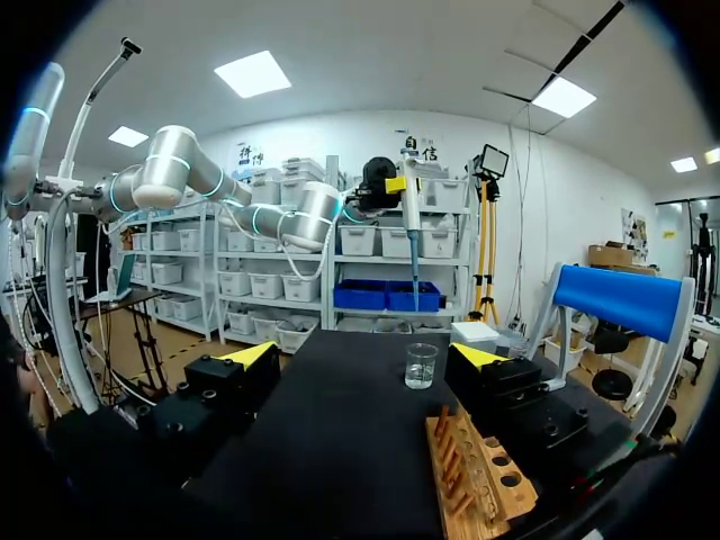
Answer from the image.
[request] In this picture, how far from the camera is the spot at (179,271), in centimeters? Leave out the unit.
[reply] 242.0
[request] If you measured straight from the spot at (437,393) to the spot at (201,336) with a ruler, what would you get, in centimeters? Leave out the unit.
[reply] 266.6
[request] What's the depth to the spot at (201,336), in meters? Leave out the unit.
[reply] 2.110
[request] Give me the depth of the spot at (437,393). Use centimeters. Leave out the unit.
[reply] 40.9
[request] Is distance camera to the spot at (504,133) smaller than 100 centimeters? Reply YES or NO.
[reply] NO
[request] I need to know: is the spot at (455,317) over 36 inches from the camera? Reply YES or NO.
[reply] YES
